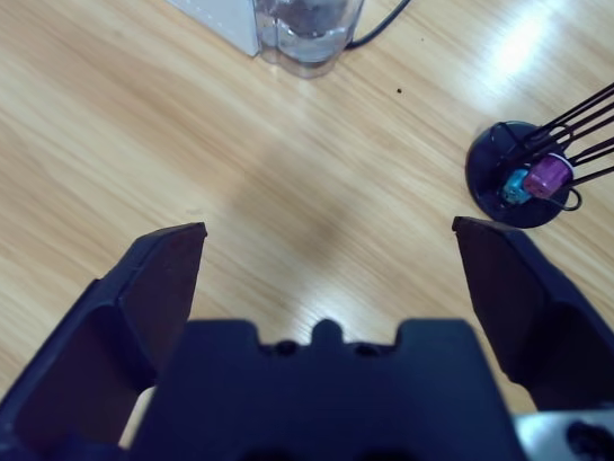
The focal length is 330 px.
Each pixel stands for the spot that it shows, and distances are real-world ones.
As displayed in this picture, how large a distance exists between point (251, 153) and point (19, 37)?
24.2 cm

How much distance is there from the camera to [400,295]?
31.3 centimetres

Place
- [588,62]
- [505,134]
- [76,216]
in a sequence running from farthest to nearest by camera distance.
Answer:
[588,62], [505,134], [76,216]

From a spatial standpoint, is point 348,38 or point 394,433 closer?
point 394,433

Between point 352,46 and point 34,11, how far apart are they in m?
0.306

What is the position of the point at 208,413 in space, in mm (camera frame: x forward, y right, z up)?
(46, -13, -25)

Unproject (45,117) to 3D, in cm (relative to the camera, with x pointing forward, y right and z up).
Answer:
(31.3, -23.5, 10.1)

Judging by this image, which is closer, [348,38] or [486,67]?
[348,38]

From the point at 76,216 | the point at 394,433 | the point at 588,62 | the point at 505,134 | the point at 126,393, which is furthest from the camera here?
the point at 588,62

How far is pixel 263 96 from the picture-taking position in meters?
0.331

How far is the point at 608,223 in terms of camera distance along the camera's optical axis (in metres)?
0.338

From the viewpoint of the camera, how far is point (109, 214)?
1.002ft

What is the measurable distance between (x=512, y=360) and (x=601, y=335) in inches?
0.99

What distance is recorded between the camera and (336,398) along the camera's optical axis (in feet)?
0.150

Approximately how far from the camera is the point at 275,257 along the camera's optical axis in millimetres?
310

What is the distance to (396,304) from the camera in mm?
311

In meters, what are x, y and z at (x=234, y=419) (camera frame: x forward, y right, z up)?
(0.045, -0.010, -0.025)

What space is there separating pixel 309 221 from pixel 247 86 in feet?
0.474

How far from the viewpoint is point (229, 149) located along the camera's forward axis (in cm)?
32.1

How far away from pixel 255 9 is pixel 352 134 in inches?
5.20

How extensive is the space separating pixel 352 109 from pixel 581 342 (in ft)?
1.007

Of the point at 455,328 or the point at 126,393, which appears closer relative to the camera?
the point at 455,328

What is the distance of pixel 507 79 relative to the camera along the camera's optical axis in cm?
35.3
